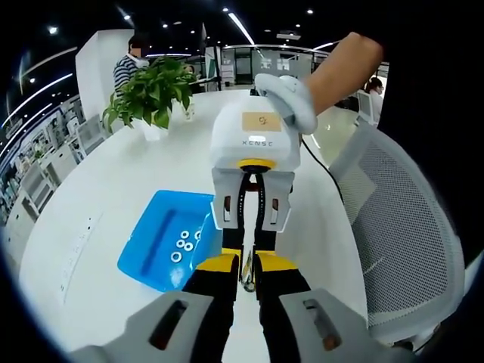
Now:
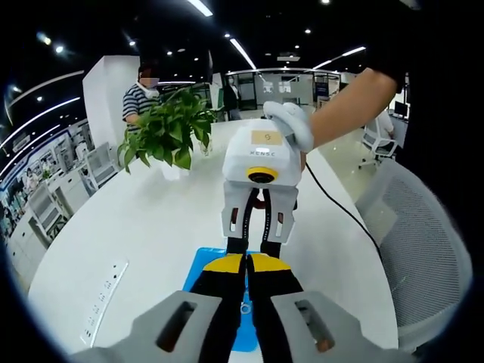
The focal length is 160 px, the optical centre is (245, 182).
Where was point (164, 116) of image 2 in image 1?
[147, 79]
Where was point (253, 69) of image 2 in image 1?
[251, 45]
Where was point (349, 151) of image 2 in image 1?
[341, 132]
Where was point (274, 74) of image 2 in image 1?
[272, 51]
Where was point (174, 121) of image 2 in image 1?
[154, 83]
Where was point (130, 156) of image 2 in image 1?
[113, 118]
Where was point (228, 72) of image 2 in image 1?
[225, 46]
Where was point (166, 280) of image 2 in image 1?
[130, 227]
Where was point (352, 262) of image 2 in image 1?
[315, 222]
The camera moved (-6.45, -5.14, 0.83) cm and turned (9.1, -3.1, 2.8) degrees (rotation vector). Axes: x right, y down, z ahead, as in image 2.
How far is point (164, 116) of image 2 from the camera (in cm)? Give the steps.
Match in image 1: (147, 79)
Lens distortion: too large to triangulate
Depth by eye ≈ 47.1 cm
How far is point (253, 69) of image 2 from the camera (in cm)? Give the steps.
Match in image 1: (251, 45)
Lens distortion: too large to triangulate
Depth by eye ≈ 511.7 cm
